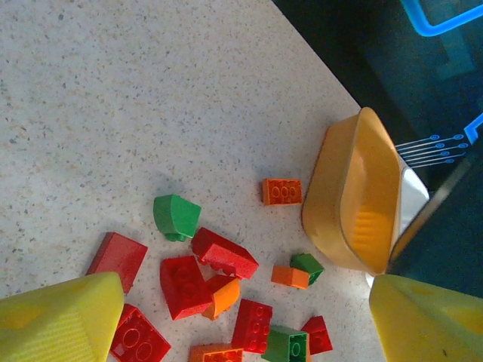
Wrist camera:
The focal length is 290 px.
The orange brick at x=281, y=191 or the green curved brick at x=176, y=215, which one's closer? the green curved brick
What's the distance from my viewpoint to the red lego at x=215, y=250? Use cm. 26.4 cm
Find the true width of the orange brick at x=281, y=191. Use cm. 3.1 cm
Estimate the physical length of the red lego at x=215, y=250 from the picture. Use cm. 7.0 cm
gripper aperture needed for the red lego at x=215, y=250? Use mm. 33 mm
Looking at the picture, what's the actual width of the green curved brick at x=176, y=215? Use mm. 40 mm
